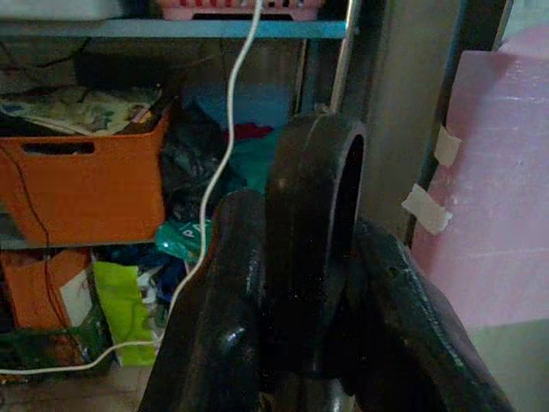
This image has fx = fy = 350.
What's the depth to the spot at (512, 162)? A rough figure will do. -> In this image, the depth of the spot at (512, 162) is roughly 333 mm.
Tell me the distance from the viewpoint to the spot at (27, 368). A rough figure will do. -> The spot at (27, 368) appears at a camera distance of 710 mm.
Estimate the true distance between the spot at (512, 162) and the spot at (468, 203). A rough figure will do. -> distance from the spot at (512, 162) to the spot at (468, 203) is roughly 55 mm
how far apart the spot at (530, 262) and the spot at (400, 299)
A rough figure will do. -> From the spot at (530, 262) to the spot at (400, 299) it is 446 mm.
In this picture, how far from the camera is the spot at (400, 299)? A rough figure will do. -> Looking through the camera, the spot at (400, 299) is about 59 mm away.
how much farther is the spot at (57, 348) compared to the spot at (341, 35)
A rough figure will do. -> The front-to-back separation from the spot at (341, 35) back to the spot at (57, 348) is 234 mm.
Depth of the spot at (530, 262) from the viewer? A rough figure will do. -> The spot at (530, 262) is at a depth of 402 mm.
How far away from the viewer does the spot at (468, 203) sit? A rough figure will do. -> The spot at (468, 203) appears at a camera distance of 354 mm.
